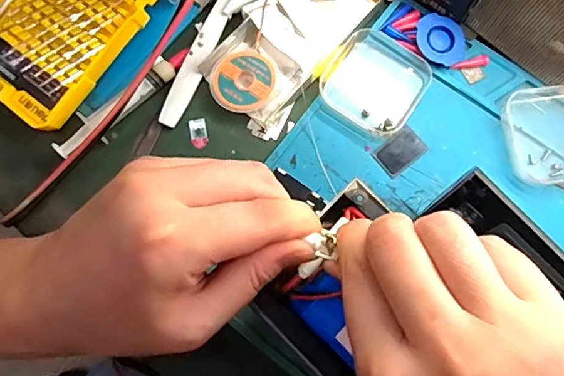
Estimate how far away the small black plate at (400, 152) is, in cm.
30.0
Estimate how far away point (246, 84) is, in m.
0.303
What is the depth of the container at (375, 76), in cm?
31.1
